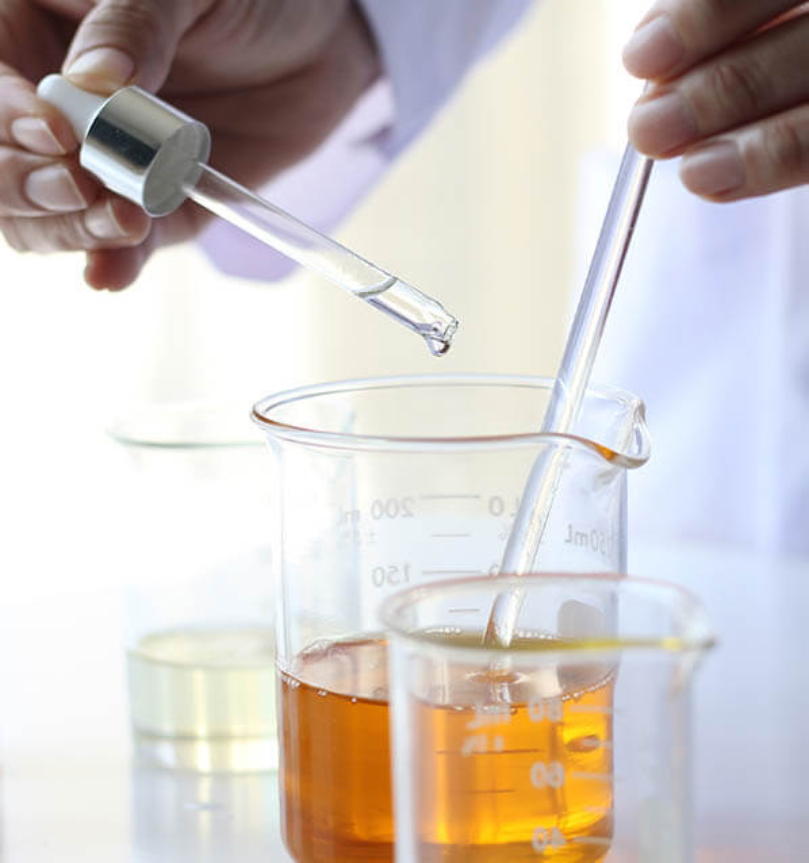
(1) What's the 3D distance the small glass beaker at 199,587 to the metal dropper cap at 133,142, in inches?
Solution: 4.4in.
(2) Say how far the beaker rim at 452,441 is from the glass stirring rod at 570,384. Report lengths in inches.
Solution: 1.7in.
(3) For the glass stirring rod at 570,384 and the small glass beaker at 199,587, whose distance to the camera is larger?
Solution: The small glass beaker.
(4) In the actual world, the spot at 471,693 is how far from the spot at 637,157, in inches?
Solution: 4.5in.
